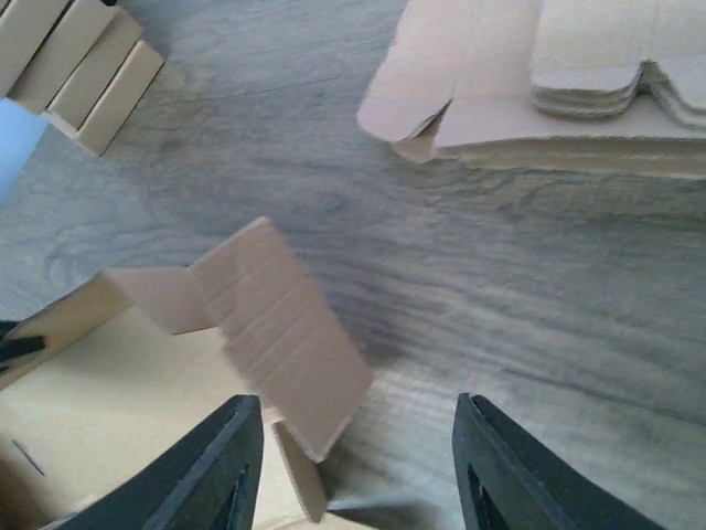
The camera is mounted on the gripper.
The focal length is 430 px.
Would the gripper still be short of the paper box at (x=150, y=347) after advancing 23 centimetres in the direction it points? no
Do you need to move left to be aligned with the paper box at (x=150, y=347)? yes
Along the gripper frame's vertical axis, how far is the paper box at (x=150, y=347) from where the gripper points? 6.2 centimetres down
